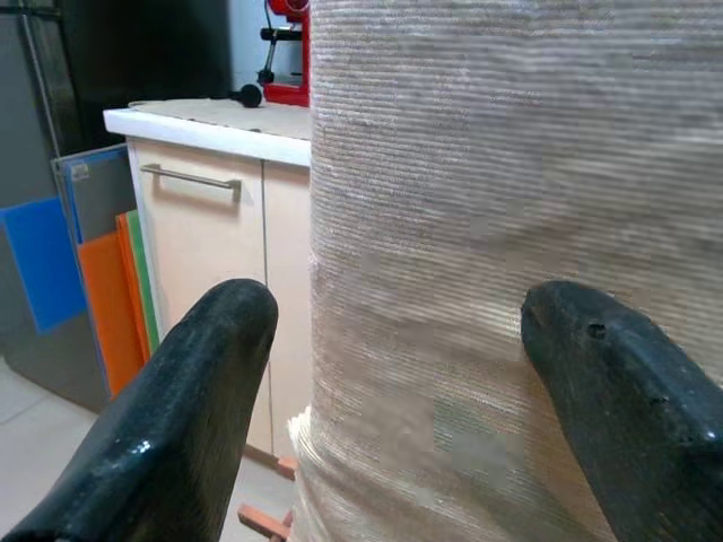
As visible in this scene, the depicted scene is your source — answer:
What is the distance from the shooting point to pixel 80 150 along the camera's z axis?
0.860 metres

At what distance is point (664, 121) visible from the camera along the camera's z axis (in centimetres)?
8.3

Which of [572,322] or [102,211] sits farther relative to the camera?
[102,211]

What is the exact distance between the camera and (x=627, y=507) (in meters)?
0.069

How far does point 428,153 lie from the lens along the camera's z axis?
0.106 meters

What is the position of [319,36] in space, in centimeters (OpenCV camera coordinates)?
(-1.1, -5.8, 11.4)

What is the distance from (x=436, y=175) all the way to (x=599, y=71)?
0.038 meters

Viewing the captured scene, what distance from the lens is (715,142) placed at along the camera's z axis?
8.1 cm

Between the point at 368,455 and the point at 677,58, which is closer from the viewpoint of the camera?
the point at 677,58

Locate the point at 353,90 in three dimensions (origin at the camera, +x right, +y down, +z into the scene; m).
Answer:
(-0.002, -0.043, 0.112)

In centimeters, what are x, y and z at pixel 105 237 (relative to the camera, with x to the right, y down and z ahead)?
(-48.4, -5.2, 85.6)

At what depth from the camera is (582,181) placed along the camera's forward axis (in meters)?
0.092

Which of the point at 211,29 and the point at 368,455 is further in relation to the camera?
the point at 211,29

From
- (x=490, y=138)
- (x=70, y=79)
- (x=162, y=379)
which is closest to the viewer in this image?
(x=162, y=379)

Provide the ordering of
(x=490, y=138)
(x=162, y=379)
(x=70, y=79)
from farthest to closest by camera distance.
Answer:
(x=70, y=79) → (x=490, y=138) → (x=162, y=379)

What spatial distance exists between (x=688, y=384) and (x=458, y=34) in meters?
0.077

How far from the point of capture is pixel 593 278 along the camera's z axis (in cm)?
9.9

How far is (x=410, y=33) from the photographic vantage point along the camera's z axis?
3.96 inches

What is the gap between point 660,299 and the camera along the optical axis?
95mm

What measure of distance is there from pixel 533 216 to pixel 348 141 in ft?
0.162

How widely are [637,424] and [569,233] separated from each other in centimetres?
4.5

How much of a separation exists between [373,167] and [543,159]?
0.041 meters

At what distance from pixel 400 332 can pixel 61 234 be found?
0.927 meters
